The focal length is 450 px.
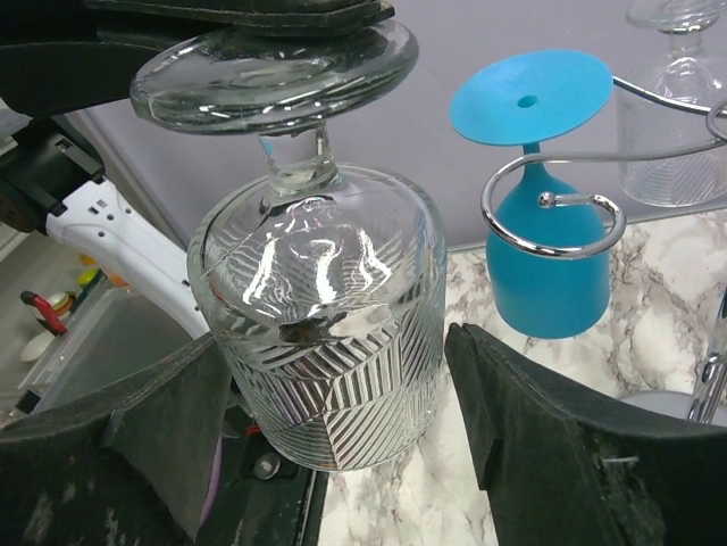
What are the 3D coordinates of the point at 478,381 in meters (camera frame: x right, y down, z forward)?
(0.029, 0.027, 0.115)

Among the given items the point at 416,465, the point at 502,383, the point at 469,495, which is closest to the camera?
the point at 502,383

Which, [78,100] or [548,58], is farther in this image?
[548,58]

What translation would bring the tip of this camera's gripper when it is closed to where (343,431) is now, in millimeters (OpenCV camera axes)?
(-1, 23, -28)

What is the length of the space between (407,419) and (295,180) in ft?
0.246

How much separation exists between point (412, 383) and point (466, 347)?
21 millimetres

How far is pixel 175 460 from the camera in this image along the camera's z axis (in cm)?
9.4

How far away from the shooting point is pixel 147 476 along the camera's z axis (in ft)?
0.269

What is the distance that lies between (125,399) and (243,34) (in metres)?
0.082

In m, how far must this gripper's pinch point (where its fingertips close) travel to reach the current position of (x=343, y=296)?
0.056

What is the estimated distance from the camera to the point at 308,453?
0.426 ft

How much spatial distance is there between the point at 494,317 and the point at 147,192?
0.570 m

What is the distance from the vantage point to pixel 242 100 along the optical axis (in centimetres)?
7.6

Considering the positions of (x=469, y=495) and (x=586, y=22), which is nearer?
(x=469, y=495)

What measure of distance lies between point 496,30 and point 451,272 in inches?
12.06

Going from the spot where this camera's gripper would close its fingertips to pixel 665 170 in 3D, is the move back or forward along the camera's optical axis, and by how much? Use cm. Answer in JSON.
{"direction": "forward", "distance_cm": 13.1}

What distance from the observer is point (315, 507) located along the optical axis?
44.8 centimetres

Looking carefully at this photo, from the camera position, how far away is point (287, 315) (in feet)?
0.314

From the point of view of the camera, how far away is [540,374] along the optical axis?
0.097 m

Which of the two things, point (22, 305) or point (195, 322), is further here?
point (22, 305)

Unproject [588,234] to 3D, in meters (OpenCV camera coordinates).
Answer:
(0.125, -0.023, 0.249)

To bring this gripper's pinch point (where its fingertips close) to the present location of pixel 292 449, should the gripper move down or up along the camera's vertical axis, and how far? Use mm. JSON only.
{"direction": "down", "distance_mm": 33}

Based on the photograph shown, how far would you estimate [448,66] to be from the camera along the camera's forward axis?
0.539m

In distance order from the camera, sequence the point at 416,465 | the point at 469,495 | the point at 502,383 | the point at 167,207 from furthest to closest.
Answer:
the point at 167,207 → the point at 416,465 → the point at 469,495 → the point at 502,383

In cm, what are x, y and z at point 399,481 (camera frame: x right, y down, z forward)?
(3.2, 20.4, 44.1)

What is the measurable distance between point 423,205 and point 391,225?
0.014 m

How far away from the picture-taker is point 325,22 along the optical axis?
8.8 cm
